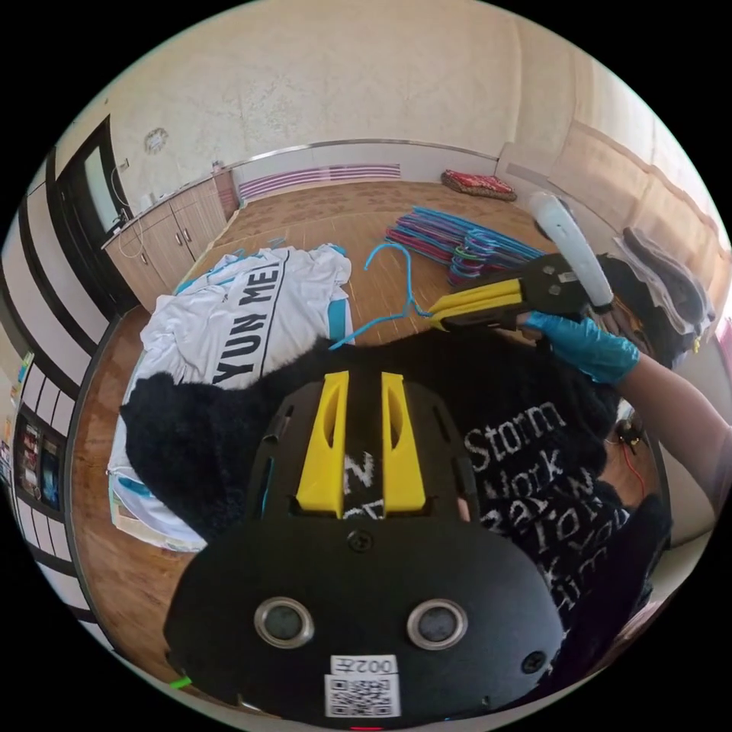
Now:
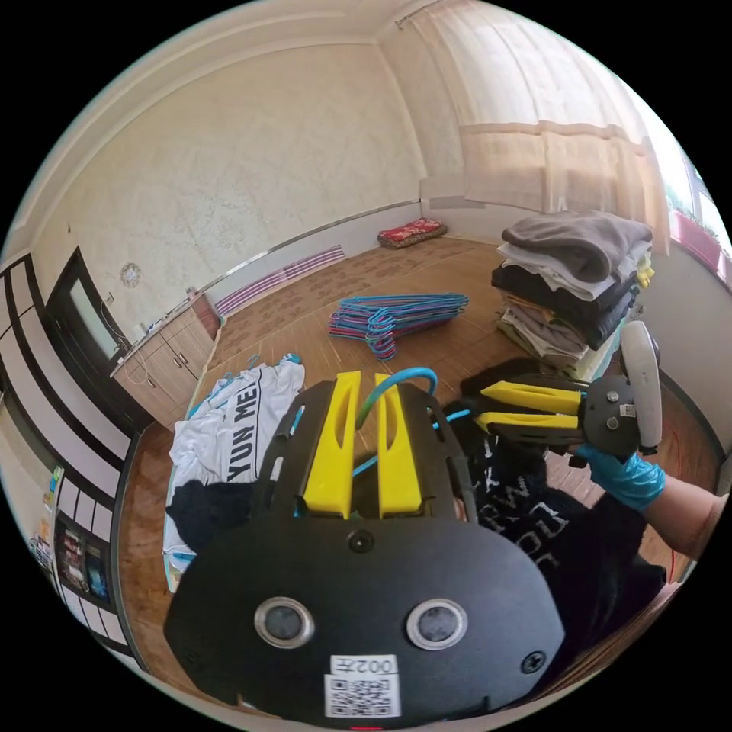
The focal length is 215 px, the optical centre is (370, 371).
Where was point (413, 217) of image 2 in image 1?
[485, 172]
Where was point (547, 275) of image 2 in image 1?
[656, 290]
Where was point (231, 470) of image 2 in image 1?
[221, 369]
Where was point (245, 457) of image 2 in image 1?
[247, 354]
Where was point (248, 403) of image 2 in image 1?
[263, 286]
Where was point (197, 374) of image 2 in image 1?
[197, 254]
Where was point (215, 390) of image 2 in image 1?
[219, 266]
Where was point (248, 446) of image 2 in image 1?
[254, 339]
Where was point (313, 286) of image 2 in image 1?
[362, 192]
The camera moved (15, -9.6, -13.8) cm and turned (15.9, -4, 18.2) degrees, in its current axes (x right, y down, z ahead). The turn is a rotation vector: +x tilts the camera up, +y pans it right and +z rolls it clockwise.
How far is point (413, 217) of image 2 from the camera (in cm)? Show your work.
In image 1: (485, 172)
Lens distortion: too large to triangulate
Depth by eye ≈ 185.4 cm
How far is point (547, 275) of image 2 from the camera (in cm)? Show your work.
In image 1: (656, 290)
Lens distortion: too large to triangulate
Depth by eye ≈ 31.8 cm
